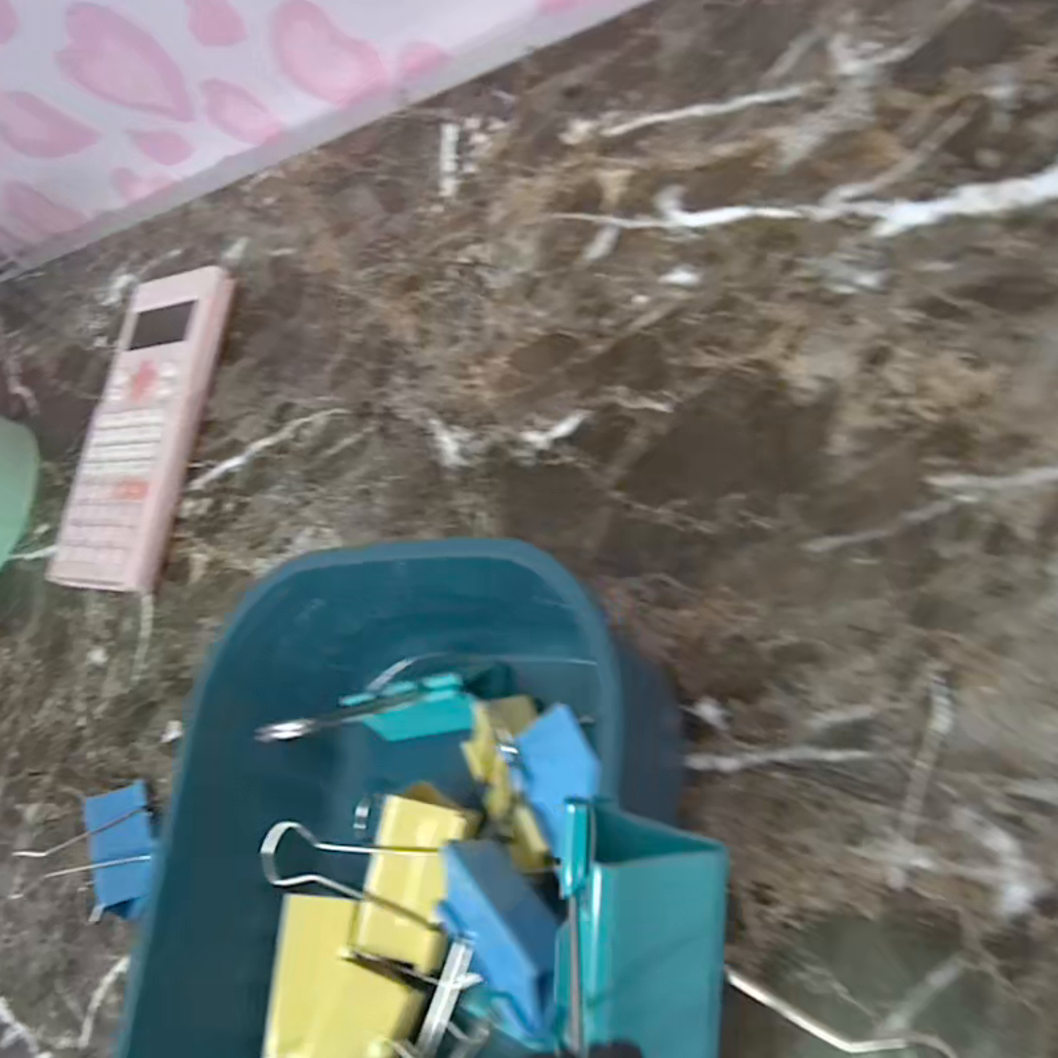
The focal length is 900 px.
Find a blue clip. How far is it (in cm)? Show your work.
Pixel: (110, 815)
Opposite edges: (114, 790), (132, 913)
Apparent size = sqrt((132 - 114)^2 + (913 - 790)^2) = 124 px
Physical size ≈ 5.2 cm
Distance from the camera = focal length * physical size / apparent size = 900 * 5.2 / 124 = 37.7 cm
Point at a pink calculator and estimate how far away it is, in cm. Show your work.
Pixel: (137, 449)
Opposite edges: (97, 588), (188, 271)
Apparent size = sqrt((188 - 97)^2 + (588 - 271)^2) = 330 px
Physical size ≈ 16.4 cm
Distance from the camera = focal length * physical size / apparent size = 900 * 16.4 / 330 = 44.7 cm
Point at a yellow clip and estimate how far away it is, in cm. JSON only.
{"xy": [314, 932], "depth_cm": 30.2}
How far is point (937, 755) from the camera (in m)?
0.23
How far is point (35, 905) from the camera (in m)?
0.43
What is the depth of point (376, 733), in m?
0.33
